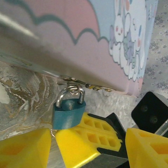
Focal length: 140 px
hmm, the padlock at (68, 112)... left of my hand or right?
left
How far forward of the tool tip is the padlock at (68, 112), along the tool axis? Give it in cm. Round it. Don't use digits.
two centimetres
